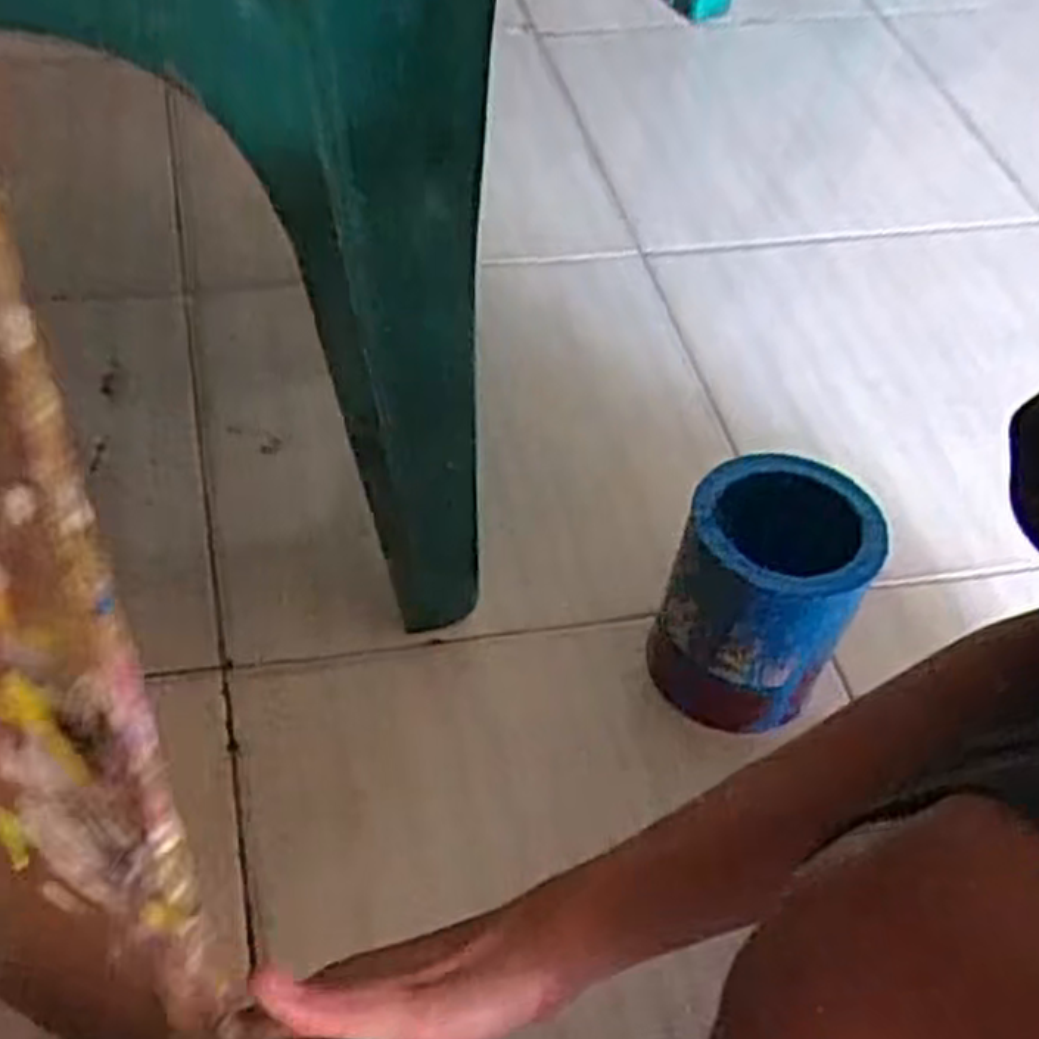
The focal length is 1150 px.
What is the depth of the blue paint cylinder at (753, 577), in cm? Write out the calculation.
Edge pixels: (811, 459), (725, 732)
True span ~ 17.2 cm
Span in the image = sqrt((811 - 725)**2 + (732 - 459)**2) = 286 px
Distance = focal length * true span / span in the image = 1150 * 17.2 / 286 = 69.2 cm
